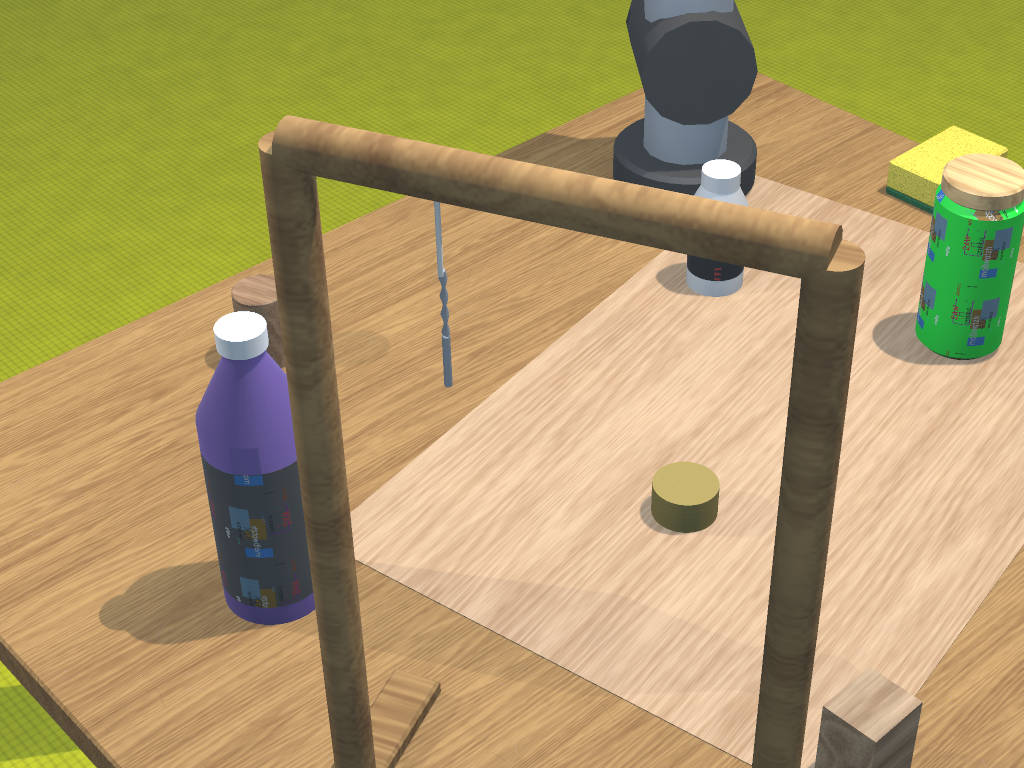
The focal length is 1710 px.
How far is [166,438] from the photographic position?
1.223 meters

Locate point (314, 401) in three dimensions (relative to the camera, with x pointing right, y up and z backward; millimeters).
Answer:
(-91, -8, -789)

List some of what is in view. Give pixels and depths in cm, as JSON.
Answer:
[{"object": "bottle", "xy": [254, 477], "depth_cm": 99.9}, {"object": "cap", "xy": [685, 497], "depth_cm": 112.3}]

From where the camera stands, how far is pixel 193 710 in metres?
1.017

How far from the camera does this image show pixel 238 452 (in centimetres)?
98.7

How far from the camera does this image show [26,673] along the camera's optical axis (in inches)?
41.40

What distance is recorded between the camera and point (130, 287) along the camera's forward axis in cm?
297.7

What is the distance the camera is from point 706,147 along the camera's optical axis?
144.1 centimetres

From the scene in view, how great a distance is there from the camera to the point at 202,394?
1.263m

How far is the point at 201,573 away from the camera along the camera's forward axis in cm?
111.1

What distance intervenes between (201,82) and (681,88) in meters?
2.373

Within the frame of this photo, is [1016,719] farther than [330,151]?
Yes

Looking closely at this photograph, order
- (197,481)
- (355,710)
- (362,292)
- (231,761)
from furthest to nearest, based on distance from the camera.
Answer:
(362,292)
(197,481)
(231,761)
(355,710)

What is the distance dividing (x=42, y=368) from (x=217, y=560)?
26.9 cm

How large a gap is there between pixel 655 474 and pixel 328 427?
38.9 cm

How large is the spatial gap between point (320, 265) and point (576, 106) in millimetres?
2779

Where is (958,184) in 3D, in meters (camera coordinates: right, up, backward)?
(0.314, 0.140, -1.199)
